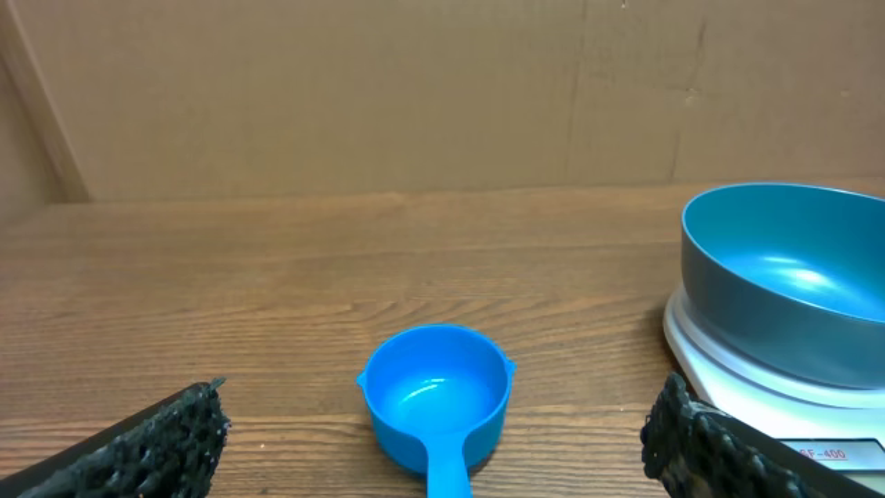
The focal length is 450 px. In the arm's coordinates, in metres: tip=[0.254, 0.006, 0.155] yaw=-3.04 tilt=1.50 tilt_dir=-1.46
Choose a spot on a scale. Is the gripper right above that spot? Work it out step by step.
Scale: at (824, 419)
Where the gripper would land: below the picture
Error right in the picture ≈ 0.216 m
Error up in the picture ≈ 0.108 m
Picture right, in the arm's axes = (cos(yaw), sin(yaw)) = (cos(-3.04), sin(-3.04)) = (-0.995, -0.101)
Picture up, in the arm's axes = (-sin(yaw), cos(yaw)) = (0.101, -0.995)
Move = error right × picture right + error up × picture up = 0.216 × (-0.995, -0.101) + 0.108 × (0.101, -0.995) = (-0.204, -0.129) m
Goal = tip + move = (0.254, 0.006) + (-0.204, -0.129) = (0.050, -0.123) m
Length of the move = √((-0.204)² + (-0.129)²) = 0.241 m
Lined up (within 0.02 m)? 0.241 ≥ 0.02, so no
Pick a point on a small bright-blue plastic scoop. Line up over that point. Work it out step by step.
Small bright-blue plastic scoop: at (434, 379)
Where the gripper would land: below the picture
Error right in the picture ≈ -0.009 m
Error up in the picture ≈ 0.157 m
Picture right, in the arm's axes = (cos(yaw), sin(yaw)) = (cos(-3.04), sin(-3.04)) = (-0.995, -0.101)
Picture up, in the arm's axes = (-sin(yaw), cos(yaw)) = (0.101, -0.995)
Move = error right × picture right + error up × picture up = -0.009 × (-0.995, -0.101) + 0.157 × (0.101, -0.995) = (0.025, -0.155) m
Goal = tip + move = (0.254, 0.006) + (0.025, -0.155) = (0.279, -0.149) m
Length of the move = √(0.025² + (-0.155)²) = 0.157 m
Lined up before the move (within 0.02 m)? 0.157 ≥ 0.02, so no
